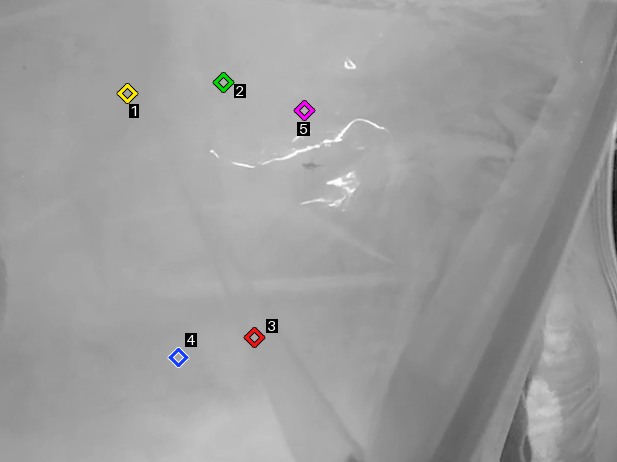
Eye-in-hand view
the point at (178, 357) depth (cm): 28
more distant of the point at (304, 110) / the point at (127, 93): point at (304, 110)
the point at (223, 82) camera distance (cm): 30
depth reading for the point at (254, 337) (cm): 30
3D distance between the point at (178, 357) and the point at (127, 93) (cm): 11
